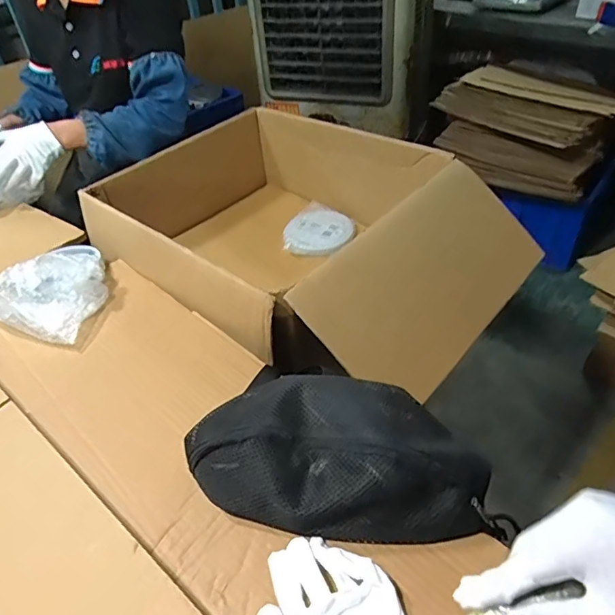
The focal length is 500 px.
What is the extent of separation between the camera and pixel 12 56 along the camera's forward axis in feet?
5.51

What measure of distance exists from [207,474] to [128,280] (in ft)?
1.24

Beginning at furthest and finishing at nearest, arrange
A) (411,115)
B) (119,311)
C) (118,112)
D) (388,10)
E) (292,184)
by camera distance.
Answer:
(411,115)
(388,10)
(292,184)
(118,112)
(119,311)

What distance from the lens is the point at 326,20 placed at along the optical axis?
1601 mm

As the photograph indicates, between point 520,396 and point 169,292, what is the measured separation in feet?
2.96

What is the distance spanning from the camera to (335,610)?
15.41 inches

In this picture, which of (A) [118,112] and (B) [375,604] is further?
(A) [118,112]

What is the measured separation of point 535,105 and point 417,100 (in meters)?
0.37

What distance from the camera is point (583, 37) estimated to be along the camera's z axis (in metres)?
1.53

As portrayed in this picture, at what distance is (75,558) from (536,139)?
4.777 feet

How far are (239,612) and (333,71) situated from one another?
65.53 inches

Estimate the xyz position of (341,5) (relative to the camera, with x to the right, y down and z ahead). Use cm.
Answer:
(10.8, -95.1, 157.0)

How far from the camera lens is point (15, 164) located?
34.23 inches

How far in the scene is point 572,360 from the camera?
1.40 meters

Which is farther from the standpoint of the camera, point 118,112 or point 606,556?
point 118,112

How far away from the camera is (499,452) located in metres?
1.14

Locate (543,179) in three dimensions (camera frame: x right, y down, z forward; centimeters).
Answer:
(68.6, -37.2, 145.0)

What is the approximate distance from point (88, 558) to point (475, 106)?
1489mm

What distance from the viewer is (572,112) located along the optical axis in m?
1.36

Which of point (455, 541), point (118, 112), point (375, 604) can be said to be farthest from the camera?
point (118, 112)

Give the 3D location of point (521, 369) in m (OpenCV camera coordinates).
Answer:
(0.608, 0.175, 1.419)

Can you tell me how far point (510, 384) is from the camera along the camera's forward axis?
4.008 ft

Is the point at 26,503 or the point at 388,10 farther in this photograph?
the point at 388,10
